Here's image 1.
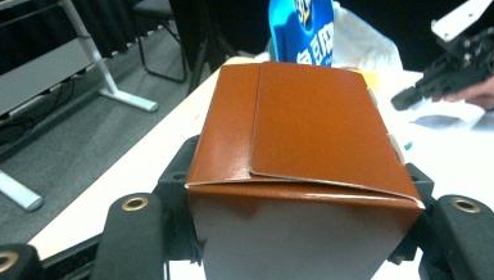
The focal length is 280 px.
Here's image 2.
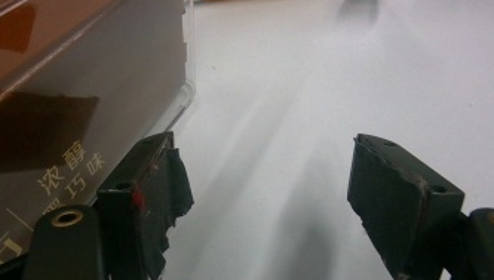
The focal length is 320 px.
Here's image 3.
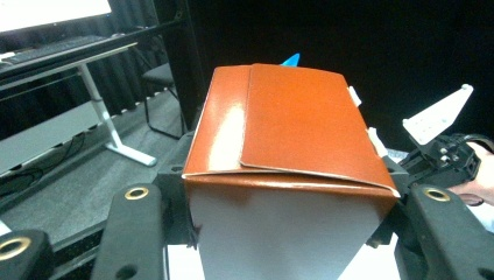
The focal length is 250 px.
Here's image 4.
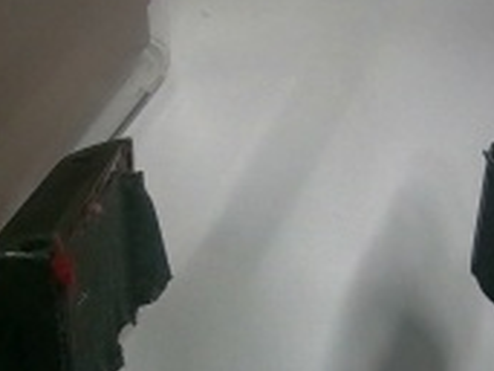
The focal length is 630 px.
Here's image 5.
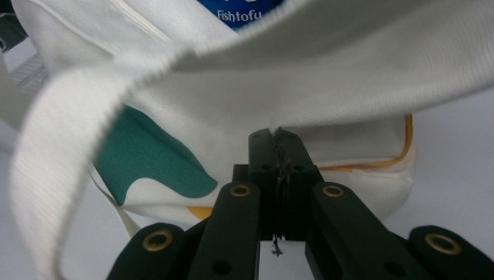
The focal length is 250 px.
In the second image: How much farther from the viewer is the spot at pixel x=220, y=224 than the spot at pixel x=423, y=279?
0.044 meters

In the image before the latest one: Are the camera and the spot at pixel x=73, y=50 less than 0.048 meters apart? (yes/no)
No

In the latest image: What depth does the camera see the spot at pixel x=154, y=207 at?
0.196 meters

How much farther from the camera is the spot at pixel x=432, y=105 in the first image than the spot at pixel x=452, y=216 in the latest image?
0.252 meters

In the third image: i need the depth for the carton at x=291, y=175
0.069 meters

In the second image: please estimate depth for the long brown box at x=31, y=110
0.070 meters

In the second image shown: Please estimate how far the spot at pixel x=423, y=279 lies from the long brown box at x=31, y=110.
0.094 meters

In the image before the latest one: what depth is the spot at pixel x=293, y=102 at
0.146 meters

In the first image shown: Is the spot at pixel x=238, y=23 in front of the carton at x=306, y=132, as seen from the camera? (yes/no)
No

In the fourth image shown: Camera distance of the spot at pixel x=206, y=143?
0.138 meters

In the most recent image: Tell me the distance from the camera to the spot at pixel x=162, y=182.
0.189 meters

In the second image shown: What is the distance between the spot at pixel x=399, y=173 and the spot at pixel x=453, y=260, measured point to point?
0.020 meters

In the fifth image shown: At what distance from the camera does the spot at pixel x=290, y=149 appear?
0.091 meters

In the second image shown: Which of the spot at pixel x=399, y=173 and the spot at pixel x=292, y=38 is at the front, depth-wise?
The spot at pixel x=399, y=173

